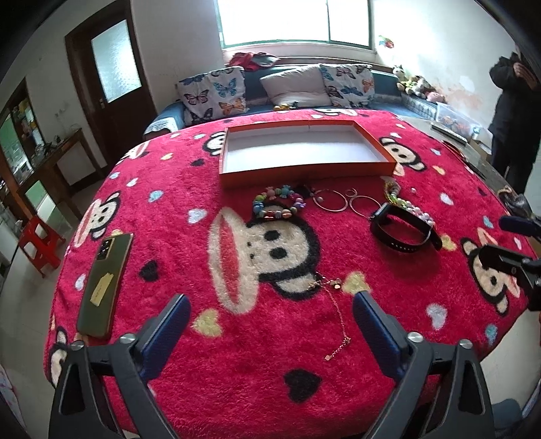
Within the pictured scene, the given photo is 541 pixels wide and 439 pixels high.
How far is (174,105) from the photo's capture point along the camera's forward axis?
55.14 inches

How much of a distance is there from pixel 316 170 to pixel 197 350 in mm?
283

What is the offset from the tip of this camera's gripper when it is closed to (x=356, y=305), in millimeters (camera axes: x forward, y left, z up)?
(-30, -46, -3)

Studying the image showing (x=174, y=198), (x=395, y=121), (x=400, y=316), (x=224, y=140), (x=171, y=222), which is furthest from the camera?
(x=395, y=121)

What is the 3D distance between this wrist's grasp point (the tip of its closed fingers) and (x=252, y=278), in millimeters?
87

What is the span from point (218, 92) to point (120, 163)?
1.368 m

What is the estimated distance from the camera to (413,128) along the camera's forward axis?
462mm

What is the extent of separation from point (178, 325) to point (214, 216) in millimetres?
200

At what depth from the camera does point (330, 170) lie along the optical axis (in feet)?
0.989

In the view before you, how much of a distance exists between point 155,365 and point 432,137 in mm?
695

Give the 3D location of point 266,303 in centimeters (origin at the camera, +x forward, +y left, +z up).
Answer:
(19.5, 0.4, -6.7)

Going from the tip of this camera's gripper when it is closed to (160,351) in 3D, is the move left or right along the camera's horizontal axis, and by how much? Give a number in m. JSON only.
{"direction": "left", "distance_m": 0.048}

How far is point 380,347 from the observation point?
0.232 ft

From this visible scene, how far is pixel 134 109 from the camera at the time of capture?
1.561 metres

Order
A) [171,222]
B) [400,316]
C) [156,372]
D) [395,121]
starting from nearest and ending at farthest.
[156,372] → [400,316] → [171,222] → [395,121]

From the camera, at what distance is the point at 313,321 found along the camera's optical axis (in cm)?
17.9

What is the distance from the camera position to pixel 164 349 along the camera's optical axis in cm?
7.5

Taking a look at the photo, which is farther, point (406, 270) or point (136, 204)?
point (136, 204)

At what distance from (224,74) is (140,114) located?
1.042m

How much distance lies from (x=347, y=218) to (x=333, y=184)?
0.077 m

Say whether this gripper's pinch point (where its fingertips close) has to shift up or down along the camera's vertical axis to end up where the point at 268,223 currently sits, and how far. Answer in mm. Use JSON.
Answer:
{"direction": "up", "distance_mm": 49}

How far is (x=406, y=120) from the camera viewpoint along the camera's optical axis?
523 millimetres

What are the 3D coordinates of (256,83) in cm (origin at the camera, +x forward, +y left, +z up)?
(150.7, 13.4, 135.5)

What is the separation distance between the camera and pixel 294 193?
28.1 centimetres

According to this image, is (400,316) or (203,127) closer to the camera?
(400,316)

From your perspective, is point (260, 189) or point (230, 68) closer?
point (260, 189)

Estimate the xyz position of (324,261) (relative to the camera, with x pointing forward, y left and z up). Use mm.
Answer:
(219, -58, -29)
